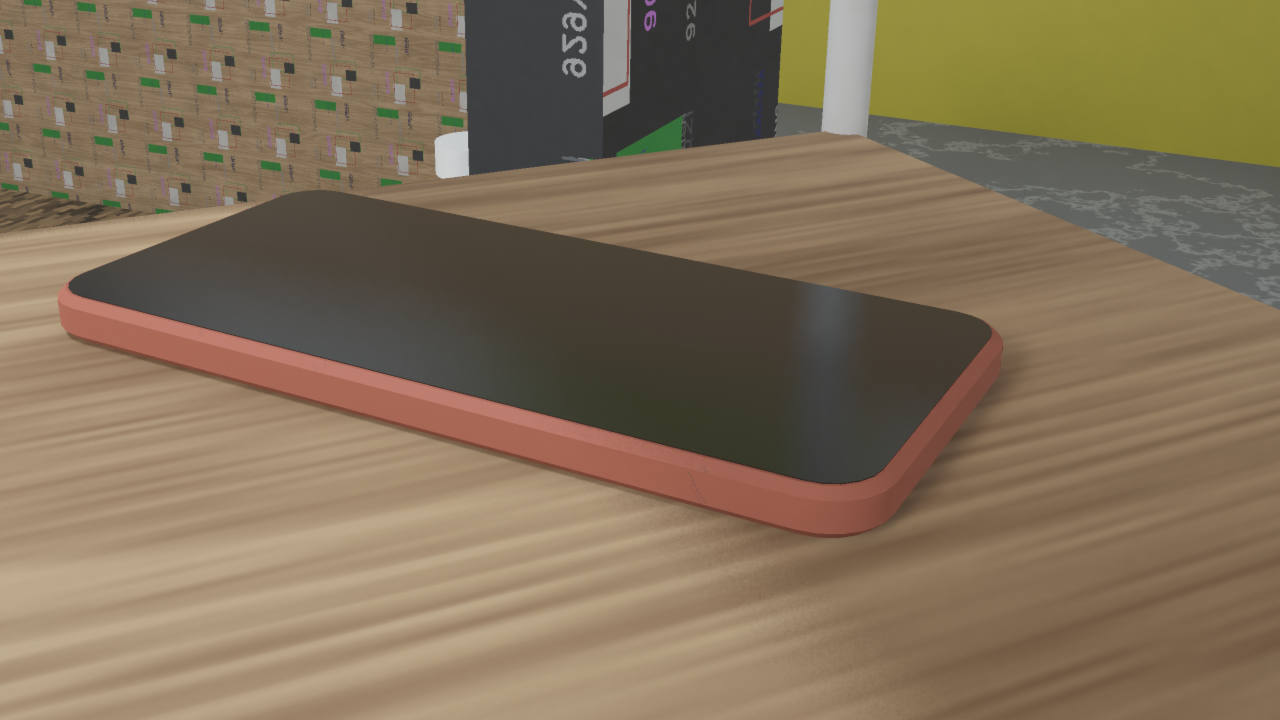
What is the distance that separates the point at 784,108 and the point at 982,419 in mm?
1095

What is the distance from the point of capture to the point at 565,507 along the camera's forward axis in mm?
208

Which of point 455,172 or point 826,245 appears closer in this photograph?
point 826,245

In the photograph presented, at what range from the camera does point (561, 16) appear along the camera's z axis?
1.665 feet

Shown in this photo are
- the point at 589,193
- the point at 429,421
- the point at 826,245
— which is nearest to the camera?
the point at 429,421

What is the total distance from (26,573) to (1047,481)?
0.462ft

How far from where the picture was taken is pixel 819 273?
0.30m

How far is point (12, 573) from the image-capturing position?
0.19m

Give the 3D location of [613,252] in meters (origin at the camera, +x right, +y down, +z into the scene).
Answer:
(-0.005, -0.020, 0.281)

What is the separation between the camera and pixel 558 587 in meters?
0.19

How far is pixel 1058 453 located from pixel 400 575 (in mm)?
102

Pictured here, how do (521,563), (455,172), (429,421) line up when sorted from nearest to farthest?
1. (521,563)
2. (429,421)
3. (455,172)

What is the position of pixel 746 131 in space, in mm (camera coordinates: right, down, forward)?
(47, -101, 654)

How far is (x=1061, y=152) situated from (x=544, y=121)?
2.513ft

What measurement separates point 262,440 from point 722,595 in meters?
0.08

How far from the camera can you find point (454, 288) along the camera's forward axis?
0.859 feet

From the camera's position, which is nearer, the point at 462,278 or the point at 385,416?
the point at 385,416

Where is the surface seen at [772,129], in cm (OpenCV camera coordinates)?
(6.1, -10.7, 68.7)

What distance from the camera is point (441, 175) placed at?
0.59 metres

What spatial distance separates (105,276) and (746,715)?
155 mm

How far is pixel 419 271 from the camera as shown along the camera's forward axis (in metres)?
0.27

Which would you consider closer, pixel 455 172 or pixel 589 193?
pixel 589 193

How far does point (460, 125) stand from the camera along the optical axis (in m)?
3.47
